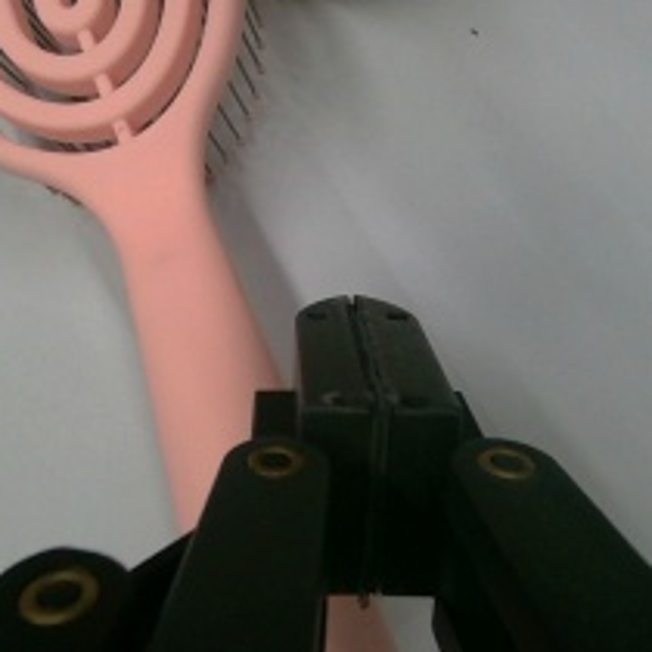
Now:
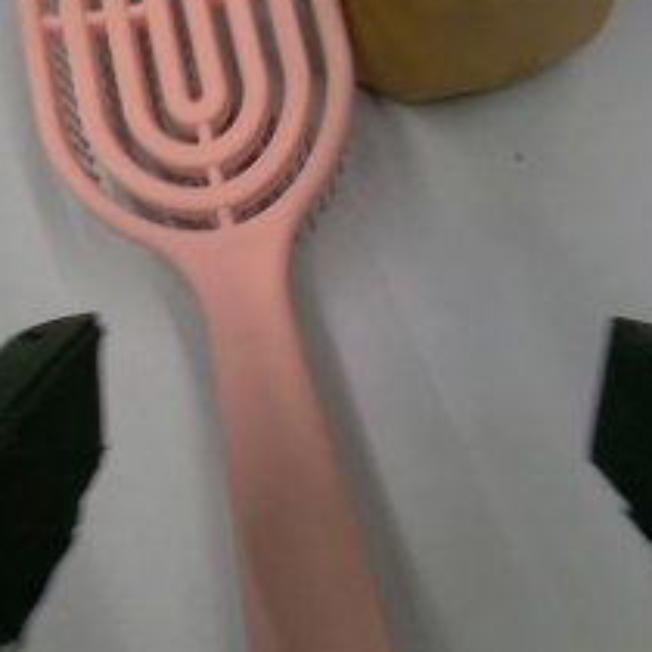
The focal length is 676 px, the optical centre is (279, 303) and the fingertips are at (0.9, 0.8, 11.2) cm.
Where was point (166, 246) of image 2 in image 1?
[60, 174]
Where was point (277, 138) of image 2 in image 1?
[165, 28]
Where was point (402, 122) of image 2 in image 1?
[330, 15]
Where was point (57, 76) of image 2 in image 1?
out of view
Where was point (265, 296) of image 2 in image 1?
[176, 208]
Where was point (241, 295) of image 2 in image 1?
[149, 212]
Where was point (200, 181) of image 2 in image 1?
[90, 95]
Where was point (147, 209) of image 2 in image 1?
[39, 140]
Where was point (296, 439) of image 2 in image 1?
[226, 370]
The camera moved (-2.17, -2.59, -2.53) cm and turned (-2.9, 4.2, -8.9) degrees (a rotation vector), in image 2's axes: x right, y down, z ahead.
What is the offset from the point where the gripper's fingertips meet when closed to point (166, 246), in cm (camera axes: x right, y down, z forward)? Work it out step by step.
Match in image 1: (60, 174)
Lens distortion: small
Without the rotation = (60, 174) rotated by (2.9, -4.2, 8.9) degrees = (27, 97)
Parallax in y = 97 − 246 = -149 px
Pixels from centre = 97 − 303 = -206 px
Depth = (focal length × move down − pixels from centre × move ahead) ÷ parallax = (676 × (-2.59) − (-206) × (-2.53)) ÷ (-149) = (-1750.84 − 521.18) ÷ (-149) = -2272.02 ÷ (-149) = 15.2 cm
Right of the camera = (x − centre x) × depth ÷ focal length = (166 − 279) × 15.2 ÷ 676 = -2.5 cm
Down from the camera = (y − centre y) × depth ÷ focal length = (246 − 303) × 15.2 ÷ 676 = -1.3 cm
Offset = (right, down, depth) − fingertips = (-2.5, -1.3, 15.2) − (0.9, 0.8, 11.2) = (-3.4, -2.1, 4.0) cm
If I closed now, would that point be between the fingertips? no
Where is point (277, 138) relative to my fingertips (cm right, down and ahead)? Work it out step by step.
Match in image 1: (165, 28)
Lens distortion: small
Without the rotation = (165, 28) rotated by (2.9, -4.2, 8.9) degrees = (159, -35)
Parallax in y = -35 − 138 = -173 px
Pixels from centre = -35 − 303 = -338 px
Depth = (focal length × move down − pixels from centre × move ahead) ÷ parallax = (676 × (-2.59) − (-338) × (-2.53)) ÷ (-173) = (-1750.84 − 855.14) ÷ (-173) = -2605.98 ÷ (-173) = 15.1 cm
Right of the camera = (x − centre x) × depth ÷ focal length = (277 − 279) × 15.1 ÷ 676 = 0.0 cm
Down from the camera = (y − centre y) × depth ÷ focal length = (138 − 303) × 15.1 ÷ 676 = -3.7 cm
Offset = (right, down, depth) − fingertips = (0.0, -3.7, 15.1) − (0.9, 0.8, 11.2) = (-0.9, -4.5, 3.9) cm
If I closed now, would that point be between the fingertips? no
